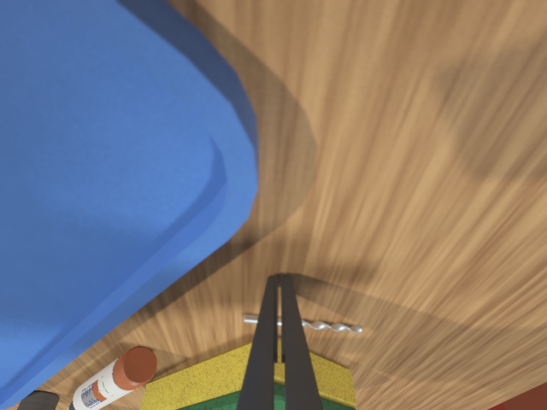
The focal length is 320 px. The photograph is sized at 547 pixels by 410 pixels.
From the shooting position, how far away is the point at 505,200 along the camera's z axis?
0.089 m

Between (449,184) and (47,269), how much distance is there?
0.416ft

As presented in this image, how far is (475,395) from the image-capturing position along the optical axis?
22.9 cm

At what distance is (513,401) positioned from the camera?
0.445m

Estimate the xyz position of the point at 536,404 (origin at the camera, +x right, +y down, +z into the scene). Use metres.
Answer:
(0.338, 0.256, 0.409)

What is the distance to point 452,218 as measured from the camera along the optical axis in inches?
3.72

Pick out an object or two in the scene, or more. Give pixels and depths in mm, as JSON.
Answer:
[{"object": "sponge", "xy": [226, 378], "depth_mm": 153}, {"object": "marker", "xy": [116, 379], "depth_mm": 150}]

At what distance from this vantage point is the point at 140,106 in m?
0.065

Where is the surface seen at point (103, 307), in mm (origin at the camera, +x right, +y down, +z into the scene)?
(-62, 37, 116)

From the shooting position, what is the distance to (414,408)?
255 millimetres

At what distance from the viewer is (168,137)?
70mm

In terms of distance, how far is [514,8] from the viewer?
0.183ft
